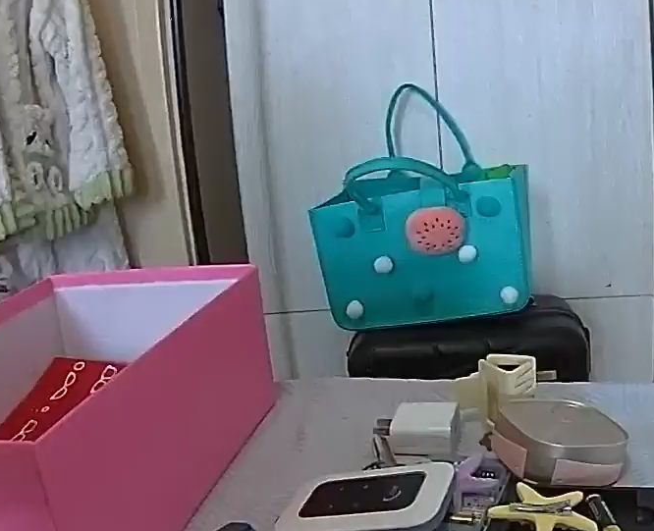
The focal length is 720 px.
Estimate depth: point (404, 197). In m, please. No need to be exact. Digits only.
1.05
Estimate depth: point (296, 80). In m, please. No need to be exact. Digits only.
1.24
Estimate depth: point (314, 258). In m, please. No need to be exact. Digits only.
1.30
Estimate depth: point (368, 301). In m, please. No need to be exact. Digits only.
1.10
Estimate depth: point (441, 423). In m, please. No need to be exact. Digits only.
0.46
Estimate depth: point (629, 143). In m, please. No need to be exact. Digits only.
1.12
